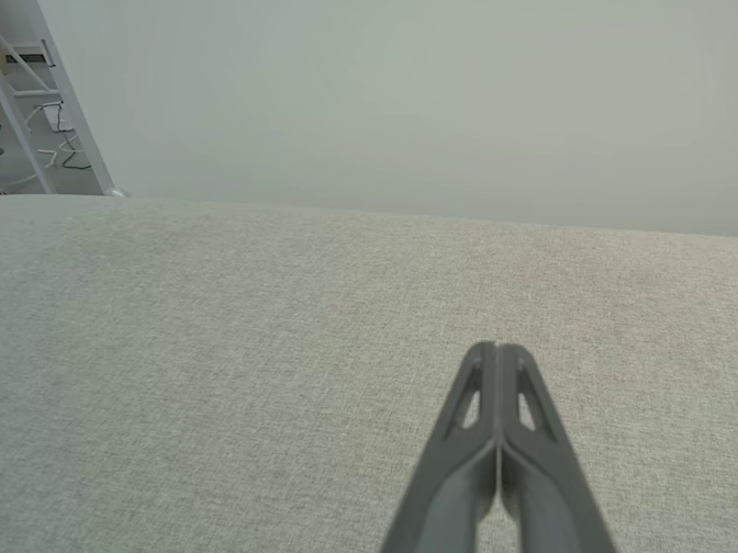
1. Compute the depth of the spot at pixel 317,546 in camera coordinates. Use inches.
8.7in.
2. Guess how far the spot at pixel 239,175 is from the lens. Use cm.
81.9cm.
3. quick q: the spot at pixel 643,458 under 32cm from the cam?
Yep.
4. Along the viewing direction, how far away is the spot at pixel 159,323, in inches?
14.3in.
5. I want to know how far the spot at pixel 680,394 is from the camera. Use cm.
25.2cm.
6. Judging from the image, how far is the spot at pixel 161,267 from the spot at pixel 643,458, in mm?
349mm.
